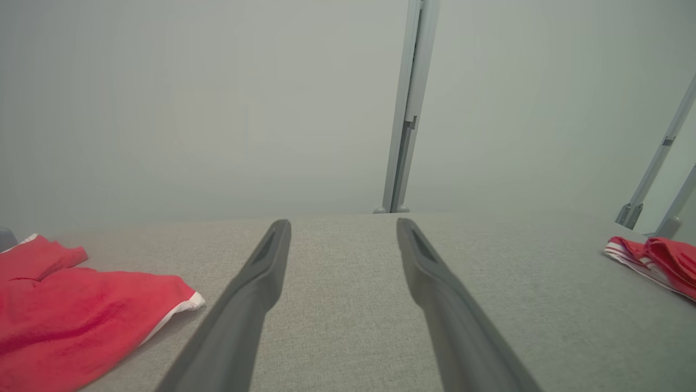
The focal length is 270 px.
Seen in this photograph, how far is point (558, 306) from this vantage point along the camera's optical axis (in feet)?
0.894

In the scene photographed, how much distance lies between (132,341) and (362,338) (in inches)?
7.08

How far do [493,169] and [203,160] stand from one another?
79.2cm

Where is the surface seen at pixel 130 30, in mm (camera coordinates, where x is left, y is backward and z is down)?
(411, -476, -332)

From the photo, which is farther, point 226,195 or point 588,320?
point 226,195

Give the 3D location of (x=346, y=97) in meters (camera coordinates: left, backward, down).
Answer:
(0.007, -0.621, -0.257)

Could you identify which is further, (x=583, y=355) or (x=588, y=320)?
(x=588, y=320)

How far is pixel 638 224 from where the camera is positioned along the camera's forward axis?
98.4 centimetres

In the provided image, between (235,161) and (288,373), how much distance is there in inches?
21.24

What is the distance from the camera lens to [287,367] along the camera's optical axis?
0.201 meters

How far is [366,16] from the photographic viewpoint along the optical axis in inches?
21.96

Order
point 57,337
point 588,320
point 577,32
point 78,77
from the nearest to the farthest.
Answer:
point 57,337 < point 588,320 < point 78,77 < point 577,32

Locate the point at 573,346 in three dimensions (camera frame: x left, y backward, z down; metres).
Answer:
(-0.203, -0.231, 0.126)

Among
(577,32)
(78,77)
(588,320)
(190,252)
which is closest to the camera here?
(588,320)

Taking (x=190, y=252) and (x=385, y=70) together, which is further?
(x=385, y=70)

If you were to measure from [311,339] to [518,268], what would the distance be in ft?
0.884

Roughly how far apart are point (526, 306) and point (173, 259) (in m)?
0.397

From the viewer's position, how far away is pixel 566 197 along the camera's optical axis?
0.890 m

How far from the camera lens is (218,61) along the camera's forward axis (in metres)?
0.535

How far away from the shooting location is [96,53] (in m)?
0.477

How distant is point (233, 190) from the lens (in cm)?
65.6

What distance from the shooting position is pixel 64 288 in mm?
210

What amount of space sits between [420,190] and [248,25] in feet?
1.908
